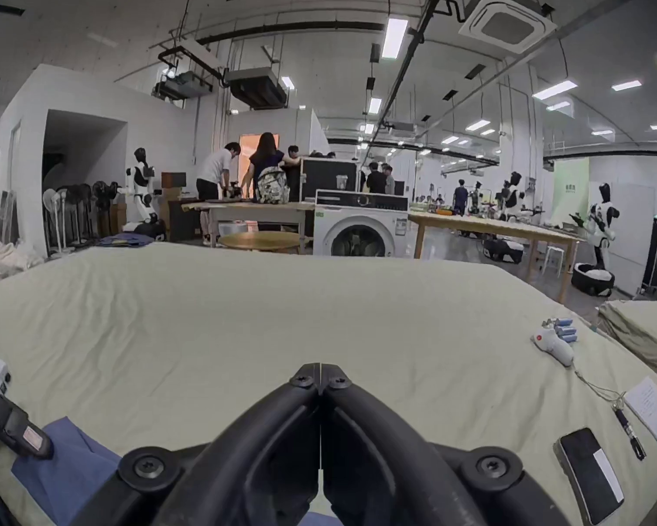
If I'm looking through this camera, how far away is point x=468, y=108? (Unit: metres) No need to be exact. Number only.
6.39
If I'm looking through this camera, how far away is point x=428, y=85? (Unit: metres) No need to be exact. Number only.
6.96
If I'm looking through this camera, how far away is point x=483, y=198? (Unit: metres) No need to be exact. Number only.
5.87
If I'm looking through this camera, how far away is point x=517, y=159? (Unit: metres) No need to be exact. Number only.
4.88
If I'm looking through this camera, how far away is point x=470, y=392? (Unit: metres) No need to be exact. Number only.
0.32
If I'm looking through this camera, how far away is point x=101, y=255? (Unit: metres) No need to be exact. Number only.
0.77
